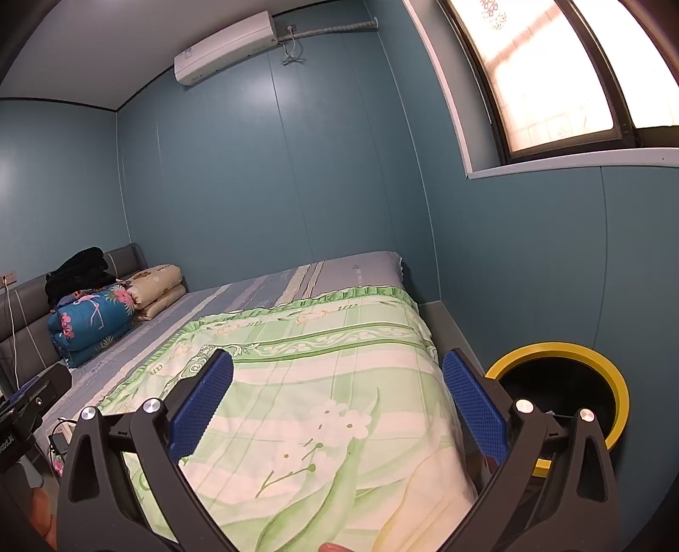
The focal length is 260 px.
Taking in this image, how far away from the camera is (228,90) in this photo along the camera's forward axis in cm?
155.8

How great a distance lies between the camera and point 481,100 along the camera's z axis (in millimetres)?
763

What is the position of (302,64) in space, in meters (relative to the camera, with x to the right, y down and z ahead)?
(-0.272, -1.576, 1.458)

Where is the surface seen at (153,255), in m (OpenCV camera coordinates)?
(-1.765, -0.191, 2.031)

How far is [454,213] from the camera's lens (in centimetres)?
115.4

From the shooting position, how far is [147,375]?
65.9 cm

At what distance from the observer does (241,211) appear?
1833 millimetres

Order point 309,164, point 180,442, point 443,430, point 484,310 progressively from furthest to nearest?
point 309,164
point 484,310
point 443,430
point 180,442

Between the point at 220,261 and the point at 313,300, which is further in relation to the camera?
the point at 220,261

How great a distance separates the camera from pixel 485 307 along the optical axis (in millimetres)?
962

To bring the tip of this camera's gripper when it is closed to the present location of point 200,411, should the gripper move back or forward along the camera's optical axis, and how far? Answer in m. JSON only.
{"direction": "back", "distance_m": 0.049}

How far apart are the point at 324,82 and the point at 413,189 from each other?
3.332 ft

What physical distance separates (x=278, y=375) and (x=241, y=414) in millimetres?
140

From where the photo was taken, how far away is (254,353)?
0.708m

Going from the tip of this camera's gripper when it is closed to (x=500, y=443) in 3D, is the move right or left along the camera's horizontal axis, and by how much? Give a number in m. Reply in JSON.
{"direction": "right", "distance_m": 0.053}

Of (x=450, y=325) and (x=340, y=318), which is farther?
(x=450, y=325)

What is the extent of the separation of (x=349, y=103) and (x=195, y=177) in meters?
1.326

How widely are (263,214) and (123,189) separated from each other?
67.33 inches

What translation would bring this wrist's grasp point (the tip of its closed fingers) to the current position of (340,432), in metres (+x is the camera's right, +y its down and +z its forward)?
(0.002, 0.210, 0.229)

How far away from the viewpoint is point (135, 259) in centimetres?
198.0

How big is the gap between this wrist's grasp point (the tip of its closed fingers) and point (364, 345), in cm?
48.2

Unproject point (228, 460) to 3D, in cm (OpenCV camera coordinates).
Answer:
(-18.8, 31.4, 33.2)

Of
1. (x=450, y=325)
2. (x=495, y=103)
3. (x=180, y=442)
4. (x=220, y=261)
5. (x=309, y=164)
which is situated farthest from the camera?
(x=220, y=261)

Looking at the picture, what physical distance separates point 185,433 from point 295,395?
0.466 m

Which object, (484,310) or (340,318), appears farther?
(484,310)

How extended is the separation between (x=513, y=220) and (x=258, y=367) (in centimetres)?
81.5

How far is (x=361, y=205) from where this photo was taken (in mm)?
1729
